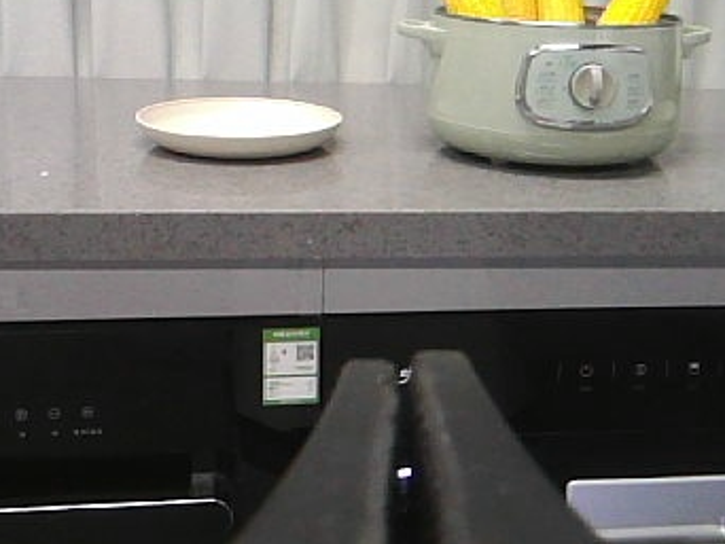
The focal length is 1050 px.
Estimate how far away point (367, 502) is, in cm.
8.5
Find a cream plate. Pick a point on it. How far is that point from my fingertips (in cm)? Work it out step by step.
Where the fingertips would meet: pixel (400, 425), depth: about 12.0 cm
Cream plate: pixel (234, 138), depth: about 92.6 cm
Forward = object depth - fingertip depth = 92.6 - 12.0 = 80.6 cm
Right of the fingertips: about -14.5 cm
Down from the fingertips: about -5.1 cm
Total distance = sqrt(forward^2 + right^2 + down^2) = sqrt(80.6^2 + (-14.5)^2 + (-5.1)^2) = 82.1 cm
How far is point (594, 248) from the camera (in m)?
0.843
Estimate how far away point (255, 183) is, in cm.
87.8
